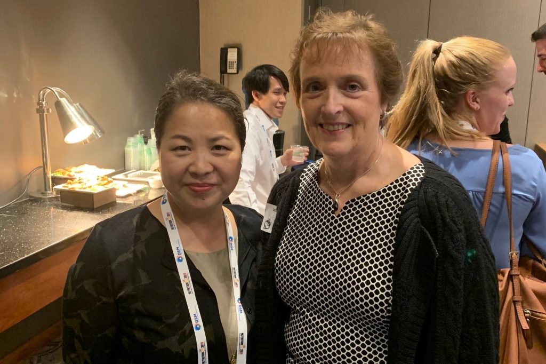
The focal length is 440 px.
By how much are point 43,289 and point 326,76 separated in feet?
4.87

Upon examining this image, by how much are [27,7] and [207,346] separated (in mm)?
2218

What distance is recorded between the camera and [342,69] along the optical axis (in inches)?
40.6

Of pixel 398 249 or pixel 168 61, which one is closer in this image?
pixel 398 249

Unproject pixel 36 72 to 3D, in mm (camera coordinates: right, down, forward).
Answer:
(-1329, -613, 2475)

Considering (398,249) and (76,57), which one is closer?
(398,249)

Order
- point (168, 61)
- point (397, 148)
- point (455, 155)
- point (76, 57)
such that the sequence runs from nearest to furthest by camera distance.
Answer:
point (397, 148) < point (455, 155) < point (76, 57) < point (168, 61)

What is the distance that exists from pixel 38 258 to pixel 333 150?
4.18 ft

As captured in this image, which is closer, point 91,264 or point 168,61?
point 91,264

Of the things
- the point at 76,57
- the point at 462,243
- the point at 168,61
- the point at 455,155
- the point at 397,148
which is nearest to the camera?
the point at 462,243

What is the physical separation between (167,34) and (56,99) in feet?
4.78

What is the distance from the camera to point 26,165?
8.11ft

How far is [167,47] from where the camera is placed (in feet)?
12.5

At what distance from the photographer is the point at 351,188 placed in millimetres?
1128

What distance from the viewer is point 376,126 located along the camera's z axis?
1.10 metres

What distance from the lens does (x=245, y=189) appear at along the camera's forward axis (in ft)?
7.95

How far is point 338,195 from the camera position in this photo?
115 cm

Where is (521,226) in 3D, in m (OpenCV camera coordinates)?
(0.76, 0.14, 1.34)

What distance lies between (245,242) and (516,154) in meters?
0.86

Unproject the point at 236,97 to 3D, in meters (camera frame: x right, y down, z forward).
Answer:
(-0.10, -0.22, 1.16)

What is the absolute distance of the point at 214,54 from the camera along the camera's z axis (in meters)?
4.30

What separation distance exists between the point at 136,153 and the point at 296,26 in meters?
1.80

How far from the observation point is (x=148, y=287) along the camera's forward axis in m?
1.05
